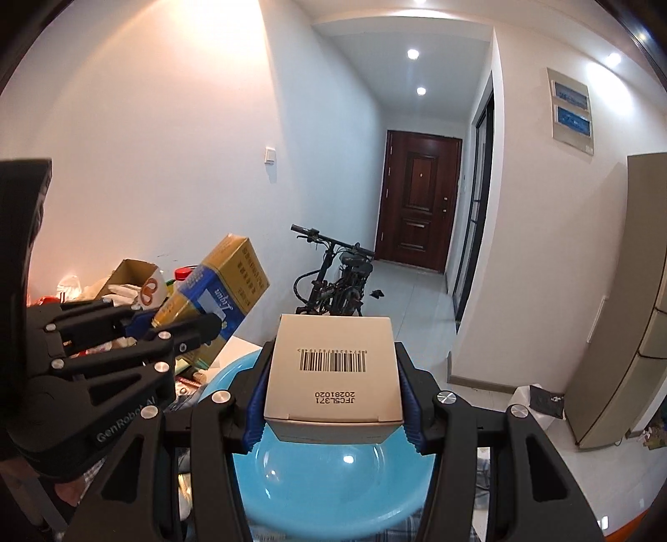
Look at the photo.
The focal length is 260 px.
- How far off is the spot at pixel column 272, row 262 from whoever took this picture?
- Approximately 1.56 metres.
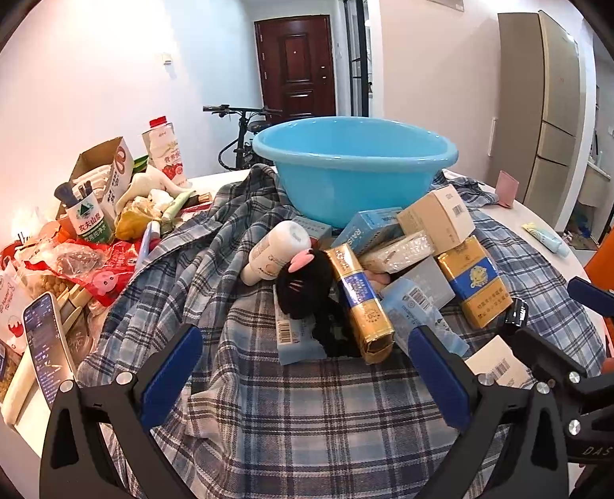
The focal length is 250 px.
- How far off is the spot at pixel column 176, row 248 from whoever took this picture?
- Approximately 0.27 metres.
